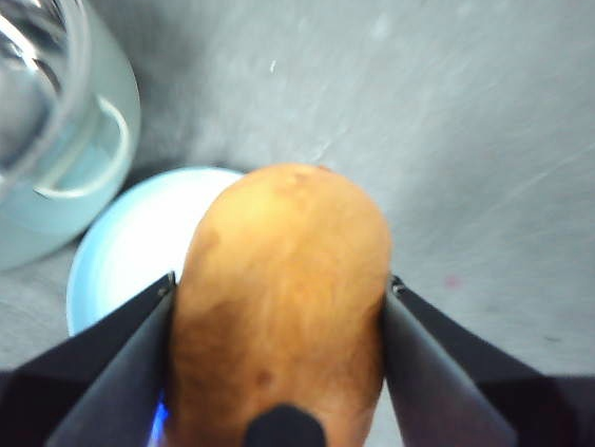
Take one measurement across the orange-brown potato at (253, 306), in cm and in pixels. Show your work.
True size ≈ 4.9 cm
Edge pixels: (174, 301), (380, 315)
Size in pixels = √((380 - 174)² + (315 - 301)²) = 206 px
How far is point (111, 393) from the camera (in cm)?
8.6
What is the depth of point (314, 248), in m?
0.102
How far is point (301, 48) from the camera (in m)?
0.446
